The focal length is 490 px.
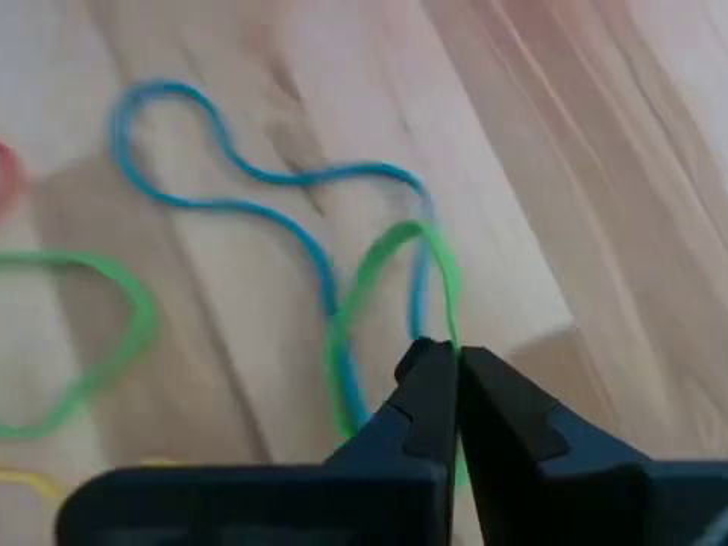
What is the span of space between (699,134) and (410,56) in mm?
83

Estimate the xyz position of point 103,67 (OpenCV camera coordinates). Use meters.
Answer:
(-0.079, -0.063, 0.159)

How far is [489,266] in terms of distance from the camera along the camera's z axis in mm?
128

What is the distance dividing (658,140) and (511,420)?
0.329 ft

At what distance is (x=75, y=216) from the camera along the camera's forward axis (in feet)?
0.502

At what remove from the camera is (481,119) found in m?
0.135

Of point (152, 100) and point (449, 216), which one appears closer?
point (449, 216)

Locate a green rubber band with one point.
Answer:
[381, 272]

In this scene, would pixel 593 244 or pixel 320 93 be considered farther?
pixel 320 93

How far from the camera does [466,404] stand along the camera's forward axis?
86 millimetres

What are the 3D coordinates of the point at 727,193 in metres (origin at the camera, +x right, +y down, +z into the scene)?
(0.095, -0.021, 0.119)

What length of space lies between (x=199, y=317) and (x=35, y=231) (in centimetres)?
5.8

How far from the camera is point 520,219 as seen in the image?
129 mm

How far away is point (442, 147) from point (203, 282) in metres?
0.076

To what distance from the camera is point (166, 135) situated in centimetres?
15.2

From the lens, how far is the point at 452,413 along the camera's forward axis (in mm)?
71

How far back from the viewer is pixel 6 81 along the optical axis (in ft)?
0.539

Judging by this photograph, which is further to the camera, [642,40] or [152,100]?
[152,100]
